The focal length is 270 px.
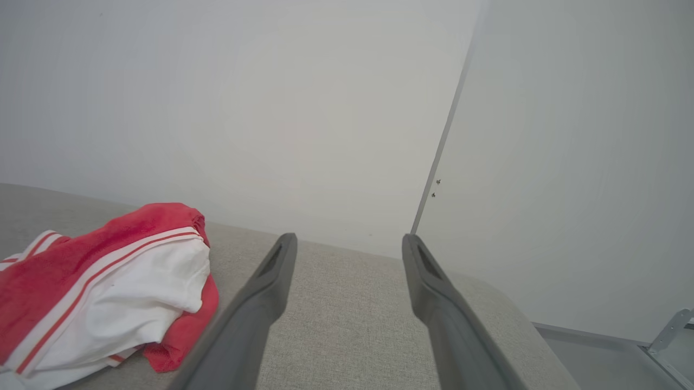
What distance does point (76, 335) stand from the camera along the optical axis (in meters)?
0.188

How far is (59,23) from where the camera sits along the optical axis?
518mm

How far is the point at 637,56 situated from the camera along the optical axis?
1.797ft

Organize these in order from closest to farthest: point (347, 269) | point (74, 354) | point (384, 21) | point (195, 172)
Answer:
point (74, 354) < point (347, 269) < point (384, 21) < point (195, 172)

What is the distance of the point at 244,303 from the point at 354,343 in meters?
0.259

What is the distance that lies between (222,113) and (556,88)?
2.414ft

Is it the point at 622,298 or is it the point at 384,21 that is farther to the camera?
the point at 622,298

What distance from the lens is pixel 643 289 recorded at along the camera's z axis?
0.756 m

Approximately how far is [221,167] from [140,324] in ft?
1.554

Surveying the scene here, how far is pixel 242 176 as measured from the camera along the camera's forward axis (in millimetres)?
635

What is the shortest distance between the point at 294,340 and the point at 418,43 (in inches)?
21.85

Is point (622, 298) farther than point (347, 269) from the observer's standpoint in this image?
Yes

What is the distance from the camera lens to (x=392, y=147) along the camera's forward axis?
1.993 ft

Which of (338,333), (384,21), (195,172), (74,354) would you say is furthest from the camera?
(195,172)

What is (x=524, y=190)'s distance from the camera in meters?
0.663

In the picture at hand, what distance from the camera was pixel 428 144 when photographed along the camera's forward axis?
602 millimetres

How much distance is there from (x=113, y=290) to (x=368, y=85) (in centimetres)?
52.0

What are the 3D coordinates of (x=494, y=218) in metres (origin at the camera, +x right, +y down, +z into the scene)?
(0.381, 0.060, 0.689)

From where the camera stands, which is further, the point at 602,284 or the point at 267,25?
the point at 602,284

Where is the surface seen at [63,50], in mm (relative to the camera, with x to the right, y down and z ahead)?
(-603, -308, 536)

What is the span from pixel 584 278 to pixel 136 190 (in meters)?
1.220

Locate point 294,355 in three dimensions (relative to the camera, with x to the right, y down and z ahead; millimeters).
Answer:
(-51, 159, 264)

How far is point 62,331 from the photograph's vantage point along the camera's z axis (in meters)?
0.188
